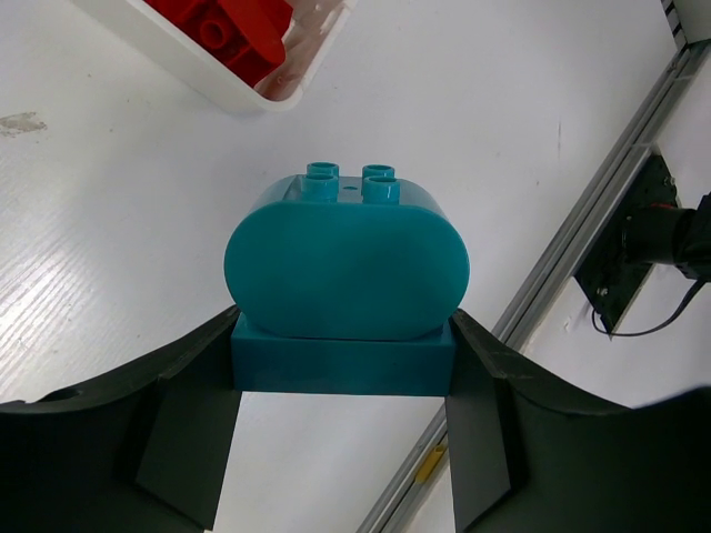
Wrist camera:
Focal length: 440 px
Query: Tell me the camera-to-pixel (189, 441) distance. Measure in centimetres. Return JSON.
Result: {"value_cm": 9.8}
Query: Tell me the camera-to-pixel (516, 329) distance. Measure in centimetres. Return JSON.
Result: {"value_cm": 45.1}
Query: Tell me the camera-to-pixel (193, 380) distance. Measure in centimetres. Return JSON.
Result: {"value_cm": 10.0}
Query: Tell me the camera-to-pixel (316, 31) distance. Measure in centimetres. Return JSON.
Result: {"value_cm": 23.9}
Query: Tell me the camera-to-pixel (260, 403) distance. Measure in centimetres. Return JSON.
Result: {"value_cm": 32.6}
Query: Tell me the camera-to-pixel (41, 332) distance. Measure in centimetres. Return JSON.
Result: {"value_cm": 25.4}
